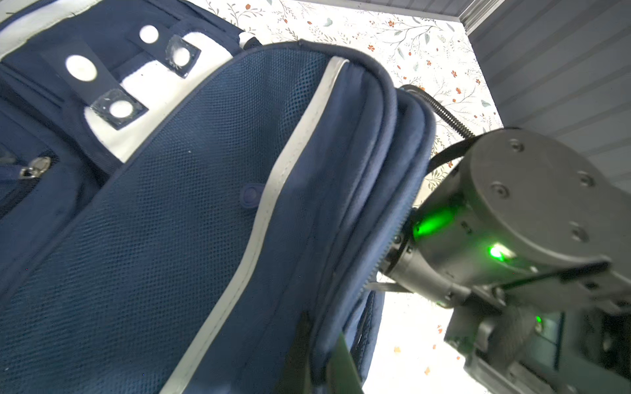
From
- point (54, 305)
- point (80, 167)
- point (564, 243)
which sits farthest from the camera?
point (80, 167)

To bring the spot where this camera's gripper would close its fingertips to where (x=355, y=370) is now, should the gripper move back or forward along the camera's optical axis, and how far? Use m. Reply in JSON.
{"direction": "back", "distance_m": 0.030}

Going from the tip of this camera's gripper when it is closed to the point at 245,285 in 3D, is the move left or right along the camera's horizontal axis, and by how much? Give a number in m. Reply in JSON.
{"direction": "left", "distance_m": 0.042}

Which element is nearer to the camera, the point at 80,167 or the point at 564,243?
the point at 564,243

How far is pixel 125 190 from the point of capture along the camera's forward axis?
0.145 metres

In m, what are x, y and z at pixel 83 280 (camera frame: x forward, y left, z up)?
(0.129, 0.136, -0.046)

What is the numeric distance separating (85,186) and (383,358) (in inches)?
14.41

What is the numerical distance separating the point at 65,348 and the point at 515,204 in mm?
233

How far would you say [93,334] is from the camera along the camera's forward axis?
0.406 ft

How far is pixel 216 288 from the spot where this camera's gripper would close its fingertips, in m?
0.075

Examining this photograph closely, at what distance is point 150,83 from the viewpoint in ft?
0.636

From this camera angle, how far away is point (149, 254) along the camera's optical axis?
13.7 centimetres

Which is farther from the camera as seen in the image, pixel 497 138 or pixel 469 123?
pixel 469 123

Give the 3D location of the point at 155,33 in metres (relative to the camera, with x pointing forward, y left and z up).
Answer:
(0.209, 0.152, 0.144)

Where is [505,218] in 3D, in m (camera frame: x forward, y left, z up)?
(0.087, -0.075, -0.008)

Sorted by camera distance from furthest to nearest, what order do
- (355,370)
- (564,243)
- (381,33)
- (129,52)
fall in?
1. (381,33)
2. (129,52)
3. (564,243)
4. (355,370)

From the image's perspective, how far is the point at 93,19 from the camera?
0.680ft

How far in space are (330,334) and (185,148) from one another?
0.474ft

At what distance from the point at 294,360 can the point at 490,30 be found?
79.0 cm

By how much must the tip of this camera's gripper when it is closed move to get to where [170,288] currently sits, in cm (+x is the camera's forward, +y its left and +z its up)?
(4.0, 8.7, -0.2)

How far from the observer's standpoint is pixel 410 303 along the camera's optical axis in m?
0.331

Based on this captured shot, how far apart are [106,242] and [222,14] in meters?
0.344

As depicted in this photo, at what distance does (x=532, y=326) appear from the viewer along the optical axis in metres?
0.117

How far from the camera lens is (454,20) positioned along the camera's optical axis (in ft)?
1.779

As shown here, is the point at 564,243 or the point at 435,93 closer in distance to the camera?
the point at 564,243

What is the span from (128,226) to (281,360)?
4.76 inches

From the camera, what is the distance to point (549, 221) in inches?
3.50
